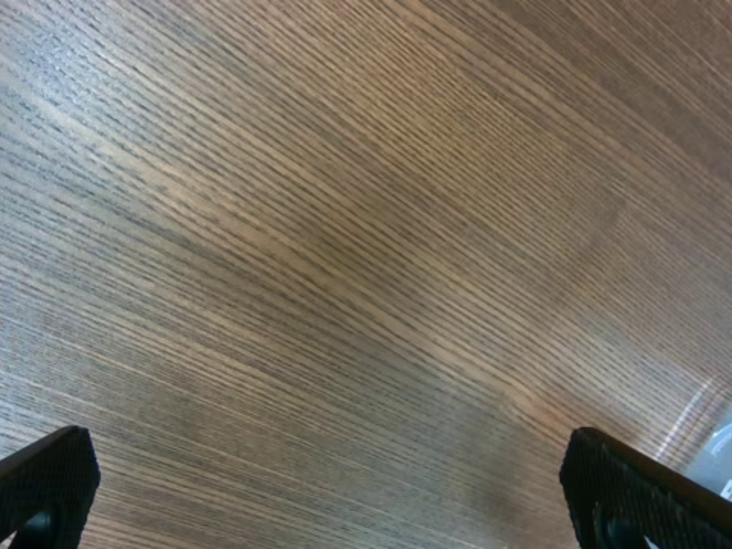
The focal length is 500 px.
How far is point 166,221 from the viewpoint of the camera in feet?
0.51

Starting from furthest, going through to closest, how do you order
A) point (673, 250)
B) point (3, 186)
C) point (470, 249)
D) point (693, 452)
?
point (693, 452) → point (673, 250) → point (470, 249) → point (3, 186)

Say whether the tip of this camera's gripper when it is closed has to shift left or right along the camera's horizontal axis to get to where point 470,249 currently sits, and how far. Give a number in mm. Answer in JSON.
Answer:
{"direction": "right", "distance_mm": 46}

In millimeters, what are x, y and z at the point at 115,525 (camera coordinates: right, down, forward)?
(-88, 88, 166)

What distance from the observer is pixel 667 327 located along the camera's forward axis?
226 mm

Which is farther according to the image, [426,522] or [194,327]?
[426,522]

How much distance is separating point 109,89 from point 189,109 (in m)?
0.02

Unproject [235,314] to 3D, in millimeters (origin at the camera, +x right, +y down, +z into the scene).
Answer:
(-45, 14, 168)

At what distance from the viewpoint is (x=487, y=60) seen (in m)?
0.18

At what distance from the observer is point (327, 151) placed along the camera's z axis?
0.554 feet

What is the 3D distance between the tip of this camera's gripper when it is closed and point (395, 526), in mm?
127

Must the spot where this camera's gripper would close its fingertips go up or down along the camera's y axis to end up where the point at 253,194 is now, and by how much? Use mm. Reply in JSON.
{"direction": "up", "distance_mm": 61}

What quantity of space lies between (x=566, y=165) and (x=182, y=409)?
0.17m

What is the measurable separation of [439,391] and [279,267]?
80mm

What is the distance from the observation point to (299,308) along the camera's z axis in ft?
0.57

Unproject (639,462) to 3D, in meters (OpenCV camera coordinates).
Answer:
(0.042, 0.029, 0.079)

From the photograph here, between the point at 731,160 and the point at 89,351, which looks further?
the point at 731,160

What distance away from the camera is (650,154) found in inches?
8.24

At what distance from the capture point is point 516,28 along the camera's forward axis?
0.600 ft

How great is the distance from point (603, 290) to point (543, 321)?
30 mm

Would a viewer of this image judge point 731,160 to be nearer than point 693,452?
Yes

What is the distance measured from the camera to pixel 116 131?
14.8 centimetres

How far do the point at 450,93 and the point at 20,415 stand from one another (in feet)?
0.59

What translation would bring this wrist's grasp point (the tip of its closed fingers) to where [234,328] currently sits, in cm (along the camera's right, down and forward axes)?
(-3.9, -1.5, 7.3)

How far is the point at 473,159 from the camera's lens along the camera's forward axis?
186 mm

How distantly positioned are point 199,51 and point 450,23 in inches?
3.43

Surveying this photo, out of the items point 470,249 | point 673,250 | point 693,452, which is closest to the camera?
point 470,249
